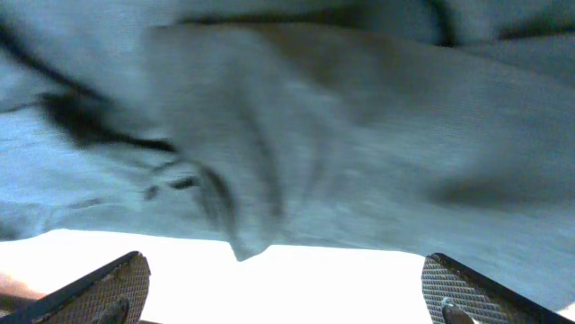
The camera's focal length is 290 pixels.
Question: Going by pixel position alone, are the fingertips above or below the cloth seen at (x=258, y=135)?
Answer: below

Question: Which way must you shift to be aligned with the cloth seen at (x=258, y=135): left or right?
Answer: left

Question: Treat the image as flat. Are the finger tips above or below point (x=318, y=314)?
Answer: above

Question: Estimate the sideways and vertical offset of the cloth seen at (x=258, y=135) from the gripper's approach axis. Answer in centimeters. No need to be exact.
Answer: left 1 centimeter and up 2 centimeters

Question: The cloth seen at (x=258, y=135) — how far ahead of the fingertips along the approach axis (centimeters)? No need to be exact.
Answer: around 6 centimeters

